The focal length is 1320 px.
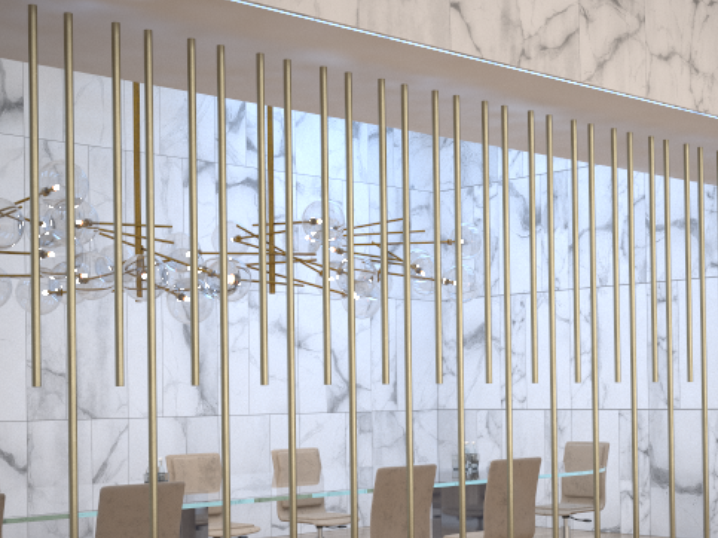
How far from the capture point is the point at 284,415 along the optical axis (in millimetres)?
13606

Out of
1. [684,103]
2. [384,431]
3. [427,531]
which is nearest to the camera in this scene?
[684,103]

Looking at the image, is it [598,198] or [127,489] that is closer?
[127,489]

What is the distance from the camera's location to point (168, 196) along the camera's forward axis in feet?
42.4

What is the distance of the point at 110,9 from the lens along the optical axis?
375cm

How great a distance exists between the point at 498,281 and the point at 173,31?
10665 mm

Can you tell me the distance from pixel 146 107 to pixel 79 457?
28.9 feet

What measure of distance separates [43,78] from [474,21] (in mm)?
8612

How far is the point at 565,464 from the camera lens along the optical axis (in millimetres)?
10677

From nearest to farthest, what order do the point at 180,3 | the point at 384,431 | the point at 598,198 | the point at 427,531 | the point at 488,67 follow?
the point at 180,3 → the point at 488,67 → the point at 427,531 → the point at 598,198 → the point at 384,431

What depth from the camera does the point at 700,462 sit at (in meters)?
12.2

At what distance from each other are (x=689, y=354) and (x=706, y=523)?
0.71 metres

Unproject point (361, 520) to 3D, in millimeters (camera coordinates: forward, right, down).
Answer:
(14154, 29, 2725)

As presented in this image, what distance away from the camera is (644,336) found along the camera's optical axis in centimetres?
1285

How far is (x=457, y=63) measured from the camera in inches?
170

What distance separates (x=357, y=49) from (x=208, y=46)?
45cm

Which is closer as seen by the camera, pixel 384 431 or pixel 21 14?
pixel 21 14

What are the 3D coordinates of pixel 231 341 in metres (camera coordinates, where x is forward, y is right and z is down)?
(13.26, -1.26, 0.72)

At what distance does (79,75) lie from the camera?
12.4 metres

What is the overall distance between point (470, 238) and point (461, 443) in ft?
18.5

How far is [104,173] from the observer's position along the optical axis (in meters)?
12.5

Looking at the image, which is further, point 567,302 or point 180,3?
point 567,302

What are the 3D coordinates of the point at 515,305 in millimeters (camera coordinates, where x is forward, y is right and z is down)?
(14200, 1689, 392)
